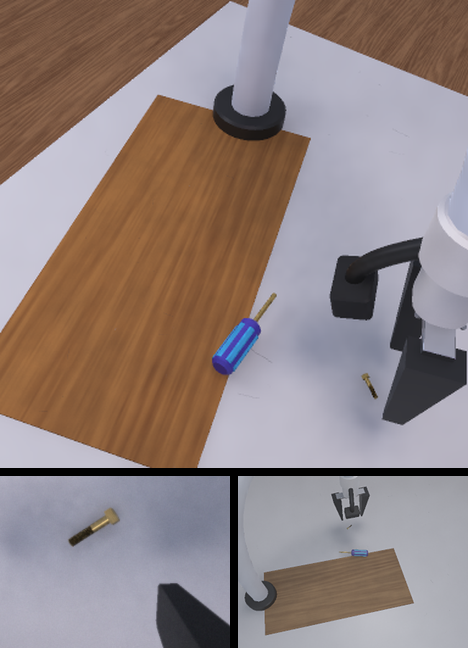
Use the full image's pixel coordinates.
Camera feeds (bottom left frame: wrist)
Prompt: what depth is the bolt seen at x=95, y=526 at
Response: It's roughly 11.9 centimetres from the lens.

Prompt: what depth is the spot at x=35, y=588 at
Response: It's roughly 13.7 centimetres from the lens.

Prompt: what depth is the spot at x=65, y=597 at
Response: It's roughly 14.0 centimetres from the lens.

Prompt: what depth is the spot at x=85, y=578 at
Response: It's roughly 13.6 centimetres from the lens.

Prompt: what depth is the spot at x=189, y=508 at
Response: It's roughly 12.3 centimetres from the lens.

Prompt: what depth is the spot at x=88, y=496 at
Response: It's roughly 11.8 centimetres from the lens.

